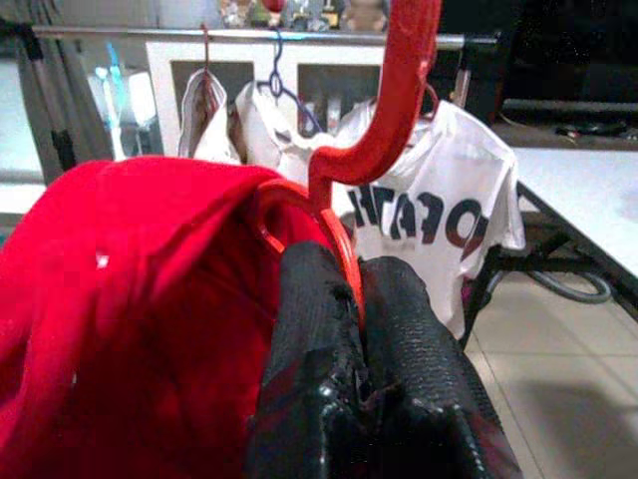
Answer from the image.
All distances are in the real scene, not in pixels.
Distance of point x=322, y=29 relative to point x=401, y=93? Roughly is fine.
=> Roughly 122 centimeters
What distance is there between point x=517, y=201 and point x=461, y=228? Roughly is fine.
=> Roughly 9 centimeters
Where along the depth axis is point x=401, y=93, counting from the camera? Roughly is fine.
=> Roughly 7 centimeters
